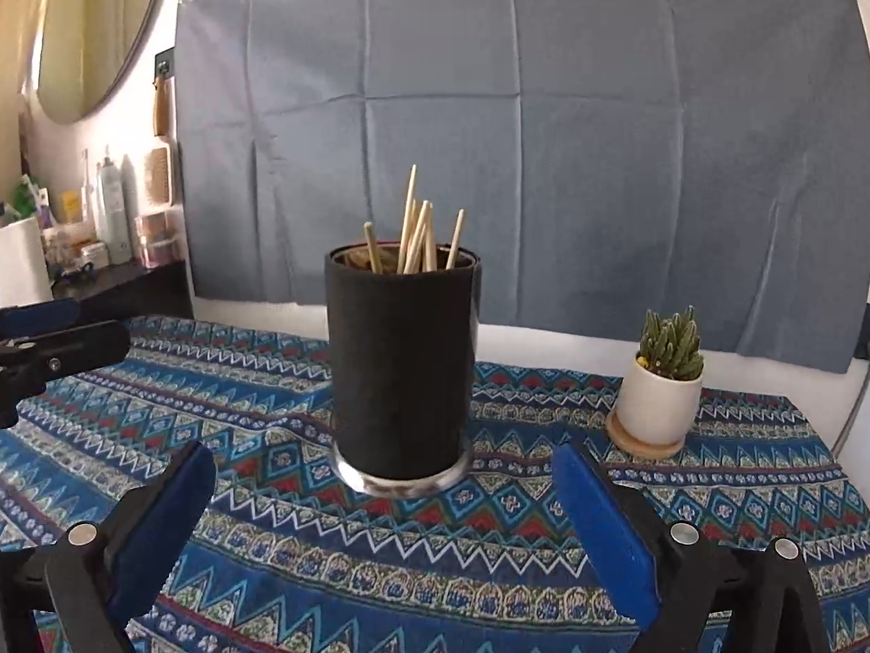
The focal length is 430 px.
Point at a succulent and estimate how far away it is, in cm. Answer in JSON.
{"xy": [669, 353], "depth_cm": 29.6}
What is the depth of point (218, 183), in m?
0.66
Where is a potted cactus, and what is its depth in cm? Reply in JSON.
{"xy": [654, 413], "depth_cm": 29.8}
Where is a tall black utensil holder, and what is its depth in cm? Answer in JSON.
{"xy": [400, 331], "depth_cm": 25.4}
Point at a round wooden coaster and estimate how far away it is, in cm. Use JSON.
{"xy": [619, 434], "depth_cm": 32.9}
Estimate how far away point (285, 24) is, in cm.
52.0
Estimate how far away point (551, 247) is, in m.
0.50
